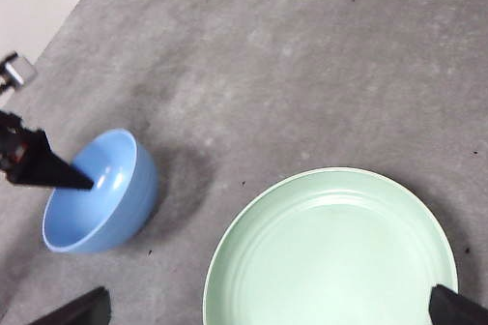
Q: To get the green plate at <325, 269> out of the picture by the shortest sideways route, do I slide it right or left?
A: right
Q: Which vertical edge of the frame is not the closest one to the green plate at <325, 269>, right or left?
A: left
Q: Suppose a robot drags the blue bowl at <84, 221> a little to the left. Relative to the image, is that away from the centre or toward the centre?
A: away from the centre
